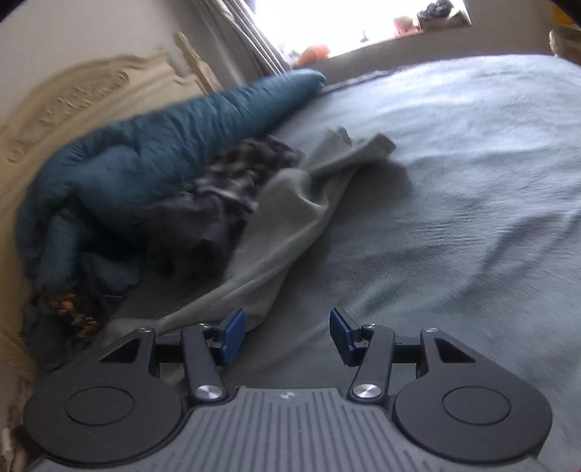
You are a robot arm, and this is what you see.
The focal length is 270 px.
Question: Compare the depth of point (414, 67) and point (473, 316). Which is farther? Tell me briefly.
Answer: Point (414, 67) sits farther back.

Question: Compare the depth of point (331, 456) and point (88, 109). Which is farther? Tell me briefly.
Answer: Point (88, 109) sits farther back.

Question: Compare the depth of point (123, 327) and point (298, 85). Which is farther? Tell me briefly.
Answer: Point (298, 85) sits farther back.

